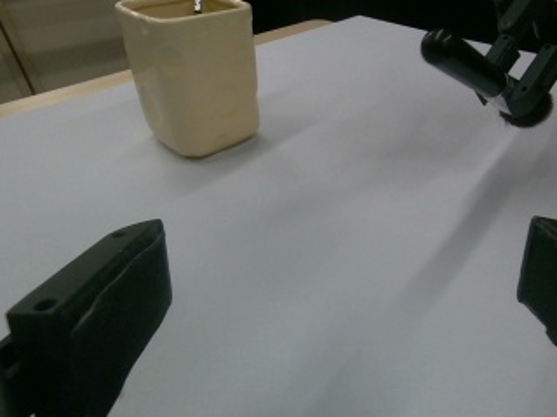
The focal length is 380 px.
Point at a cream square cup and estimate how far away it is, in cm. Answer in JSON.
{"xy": [190, 47], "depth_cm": 25.5}
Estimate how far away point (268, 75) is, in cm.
45.8
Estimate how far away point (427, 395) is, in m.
0.168
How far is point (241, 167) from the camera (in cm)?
30.7
